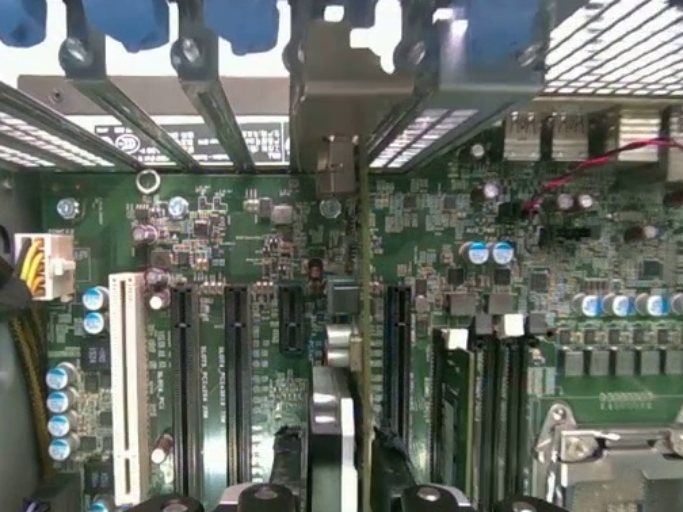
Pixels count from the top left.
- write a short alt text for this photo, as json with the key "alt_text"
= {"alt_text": "view inside a computer case showing a green circuit board with expansion slots, capacitors and an upright card held by a gripper"}
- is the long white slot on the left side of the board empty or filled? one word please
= empty
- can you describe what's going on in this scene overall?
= this is a view inside an open computer case, with a green motherboard covered in slots, capacitors and small components. a card stands upright in the middle, with the gripper's dark fingers on either side of it at the bottom. metal brackets and blue parts run along the top, and a thin red wire crosses the upper right.
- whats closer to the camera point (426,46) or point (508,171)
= point (426,46)
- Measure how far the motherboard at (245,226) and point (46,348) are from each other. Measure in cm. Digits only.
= 9.0
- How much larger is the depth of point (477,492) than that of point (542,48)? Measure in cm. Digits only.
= 11.0
